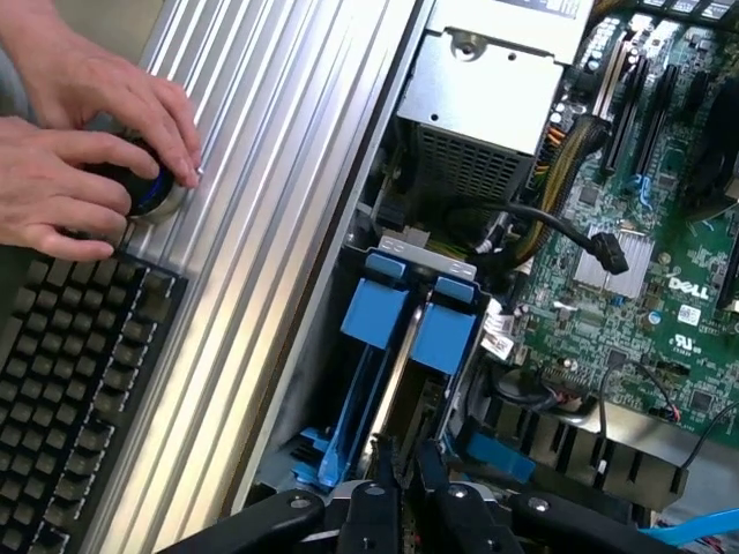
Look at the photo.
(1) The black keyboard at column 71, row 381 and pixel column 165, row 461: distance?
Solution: Around 9.6 cm.
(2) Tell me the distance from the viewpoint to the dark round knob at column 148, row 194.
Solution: I'd estimate 36.9 cm.
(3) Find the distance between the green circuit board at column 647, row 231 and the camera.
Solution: The depth is 32.1 cm.
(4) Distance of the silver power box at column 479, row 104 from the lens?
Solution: Depth: 19.8 cm.
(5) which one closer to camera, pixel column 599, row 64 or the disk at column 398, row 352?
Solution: Should be the disk at column 398, row 352.
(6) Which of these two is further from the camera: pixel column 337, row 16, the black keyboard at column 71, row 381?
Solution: Pixel column 337, row 16 is more distant.
